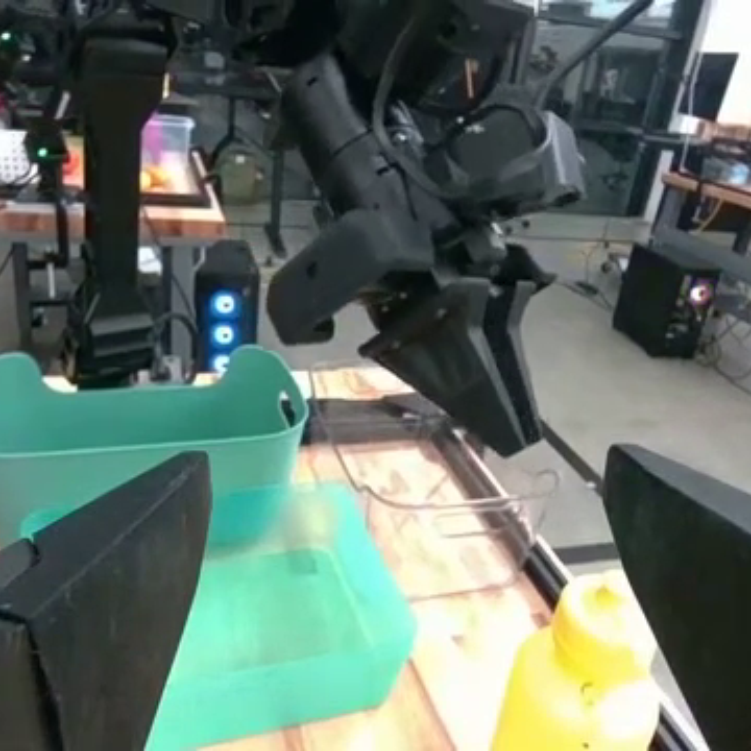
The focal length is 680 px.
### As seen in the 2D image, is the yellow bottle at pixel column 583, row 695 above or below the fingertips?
In the 2D image, the yellow bottle at pixel column 583, row 695 is below the fingertips.

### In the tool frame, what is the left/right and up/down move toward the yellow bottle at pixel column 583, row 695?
0.095 m to the right and 0.200 m down.

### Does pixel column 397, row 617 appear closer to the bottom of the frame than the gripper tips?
Yes.

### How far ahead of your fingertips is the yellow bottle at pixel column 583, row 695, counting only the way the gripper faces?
That'd be 0.149 m.

